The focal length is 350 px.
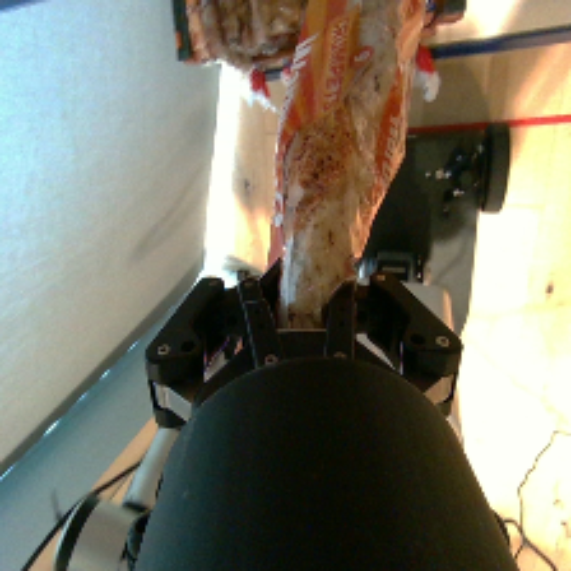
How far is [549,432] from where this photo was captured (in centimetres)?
104.1

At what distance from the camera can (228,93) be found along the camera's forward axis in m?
1.127

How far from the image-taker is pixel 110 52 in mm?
579

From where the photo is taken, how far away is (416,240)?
91.2 cm

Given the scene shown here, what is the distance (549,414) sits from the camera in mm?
1029

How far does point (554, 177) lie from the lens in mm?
882

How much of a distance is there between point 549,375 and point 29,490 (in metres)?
1.281

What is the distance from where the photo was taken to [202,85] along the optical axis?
949 millimetres

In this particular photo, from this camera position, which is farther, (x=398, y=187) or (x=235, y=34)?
(x=398, y=187)

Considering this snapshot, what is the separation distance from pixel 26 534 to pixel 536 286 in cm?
122.2

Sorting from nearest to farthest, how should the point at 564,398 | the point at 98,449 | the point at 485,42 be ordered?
the point at 98,449 → the point at 485,42 → the point at 564,398

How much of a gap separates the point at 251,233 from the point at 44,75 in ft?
2.688

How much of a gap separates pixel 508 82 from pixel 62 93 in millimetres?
974

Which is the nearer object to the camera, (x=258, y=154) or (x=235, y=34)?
(x=235, y=34)

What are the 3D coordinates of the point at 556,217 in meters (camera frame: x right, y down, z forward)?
(0.719, -0.127, 0.902)

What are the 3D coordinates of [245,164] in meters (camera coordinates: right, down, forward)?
(-0.124, -0.302, 1.191)

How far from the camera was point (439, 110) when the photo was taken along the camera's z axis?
36.77 inches

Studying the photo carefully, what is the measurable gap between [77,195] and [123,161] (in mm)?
124

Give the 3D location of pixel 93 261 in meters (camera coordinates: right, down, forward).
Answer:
(-0.354, -0.030, 0.649)

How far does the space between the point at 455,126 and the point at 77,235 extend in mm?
920

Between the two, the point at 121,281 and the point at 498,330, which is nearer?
the point at 121,281

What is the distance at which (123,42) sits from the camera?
0.601 metres

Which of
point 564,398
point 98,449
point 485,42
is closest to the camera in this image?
point 98,449
